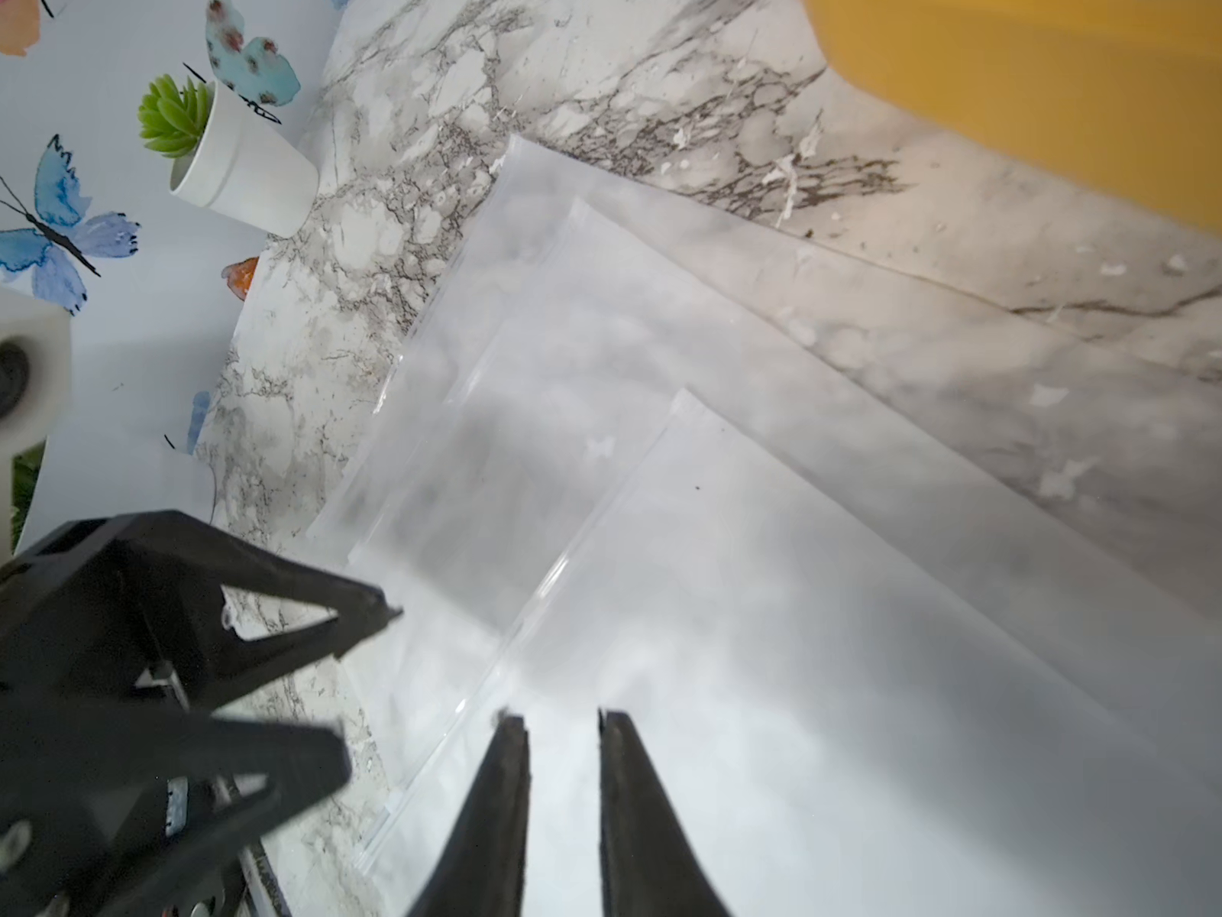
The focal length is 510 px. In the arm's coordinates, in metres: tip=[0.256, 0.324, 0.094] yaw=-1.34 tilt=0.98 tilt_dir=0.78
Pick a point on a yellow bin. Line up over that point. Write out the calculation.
Yellow bin: pixel (1128, 93)
Spot straight below the gripper: (719, 707)
Error right in the image ~ 0.105 m
Error up in the image ~ 0.106 m
Image right, in the arm's axes = (cos(yaw), sin(yaw)) = (cos(-1.34), sin(-1.34)) = (0.229, -0.973)
Image up, in the arm's axes = (-sin(yaw), cos(yaw)) = (0.973, 0.229)
Move = error right * image right + error up * image up = 0.105 * (0.229, -0.973) + 0.106 * (0.973, 0.229) = (0.127, -0.078) m
Goal = tip + move = (0.256, 0.324) + (0.127, -0.078) = (0.383, 0.246) m
Length of the move = sqrt(0.127**2 + (-0.078)**2) = 0.149 m
Lined up before the move (within 0.02 m)? 0.149 >= 0.02, so no
